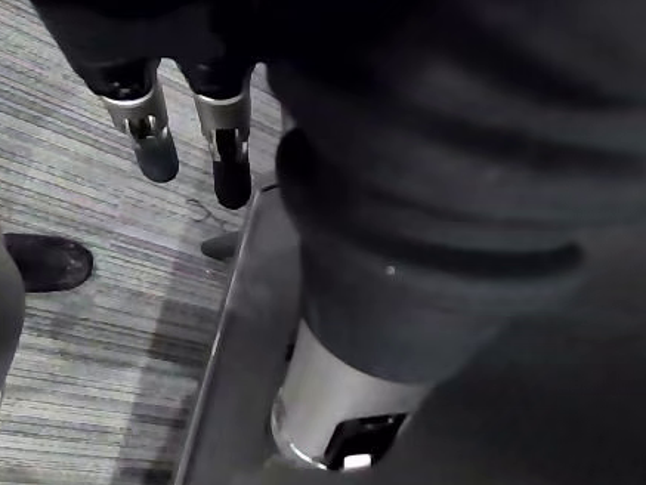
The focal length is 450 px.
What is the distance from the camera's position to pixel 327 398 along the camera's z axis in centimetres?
10.5

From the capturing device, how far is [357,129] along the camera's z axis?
0.208 ft

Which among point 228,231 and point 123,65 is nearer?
point 123,65

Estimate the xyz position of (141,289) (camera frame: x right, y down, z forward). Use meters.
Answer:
(-0.240, 0.062, 0.565)

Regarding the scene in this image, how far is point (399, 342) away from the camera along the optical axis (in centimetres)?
8.4

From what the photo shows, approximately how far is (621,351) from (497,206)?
11.6 cm

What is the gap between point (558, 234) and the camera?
2.62 inches

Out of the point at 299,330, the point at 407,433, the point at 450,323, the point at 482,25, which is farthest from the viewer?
the point at 407,433

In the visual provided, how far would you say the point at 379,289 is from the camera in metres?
0.080

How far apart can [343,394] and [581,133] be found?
69 millimetres

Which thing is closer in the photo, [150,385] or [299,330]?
[299,330]

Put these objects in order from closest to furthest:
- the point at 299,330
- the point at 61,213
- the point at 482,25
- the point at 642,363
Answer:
the point at 482,25
the point at 299,330
the point at 642,363
the point at 61,213

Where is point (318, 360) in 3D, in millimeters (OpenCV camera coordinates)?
(-1, 27, 100)

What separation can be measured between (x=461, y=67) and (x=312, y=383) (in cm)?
7.7

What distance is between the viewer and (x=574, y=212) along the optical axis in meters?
0.064

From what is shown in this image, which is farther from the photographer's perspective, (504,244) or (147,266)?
(147,266)

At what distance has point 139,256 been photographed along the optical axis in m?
0.564

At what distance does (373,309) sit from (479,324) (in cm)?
1.8

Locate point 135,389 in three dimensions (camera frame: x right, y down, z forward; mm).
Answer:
(-248, 195, 562)

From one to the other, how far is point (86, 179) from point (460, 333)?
1.847ft

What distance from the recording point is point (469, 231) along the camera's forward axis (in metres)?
0.068

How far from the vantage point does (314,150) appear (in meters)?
0.073

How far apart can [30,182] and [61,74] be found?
136 mm
